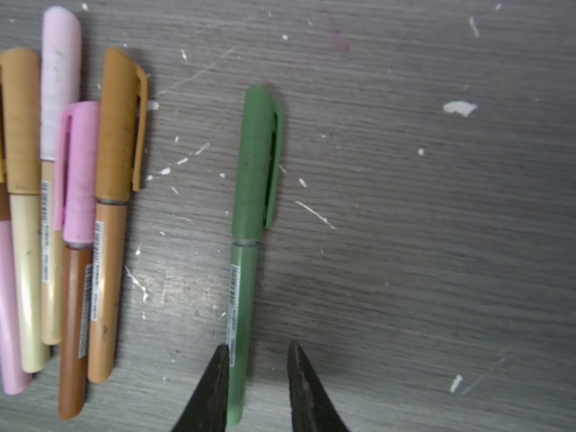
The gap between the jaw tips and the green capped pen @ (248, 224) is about 4.8 cm.
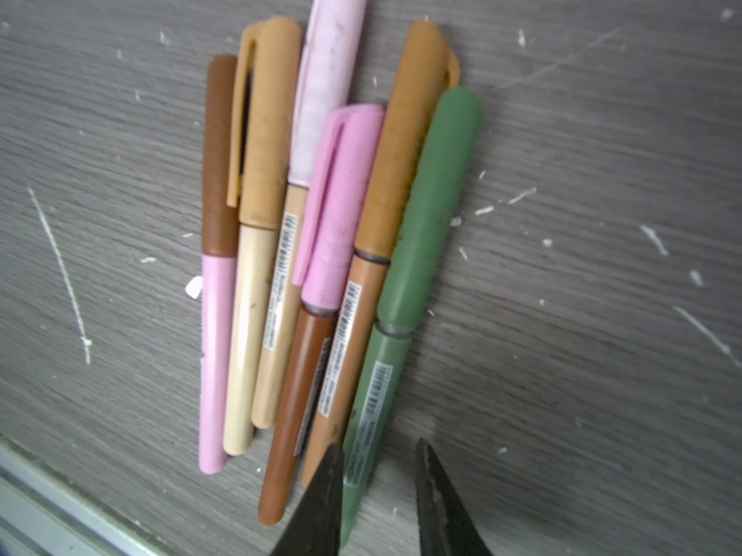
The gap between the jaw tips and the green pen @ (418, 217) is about 6.8 cm.
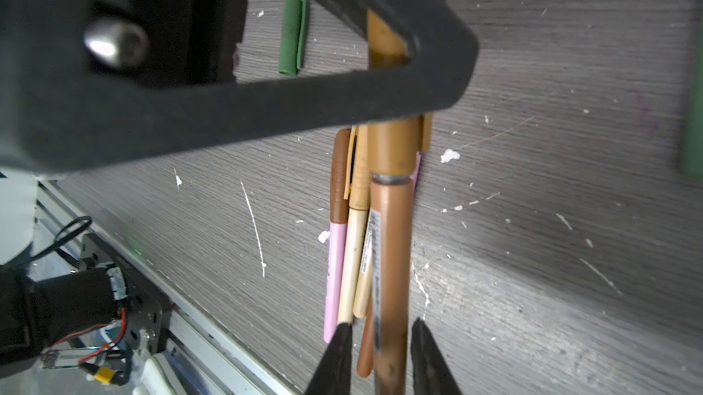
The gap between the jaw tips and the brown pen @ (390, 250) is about 3.3 cm.
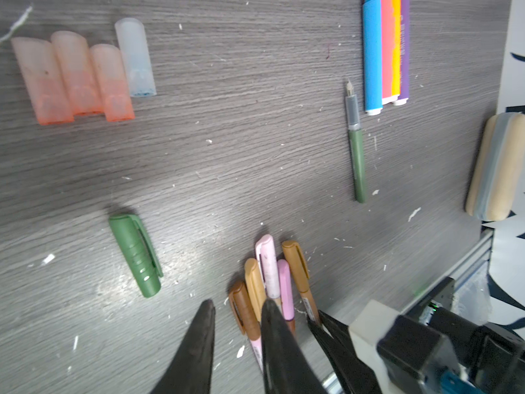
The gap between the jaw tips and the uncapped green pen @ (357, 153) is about 20.7 cm.
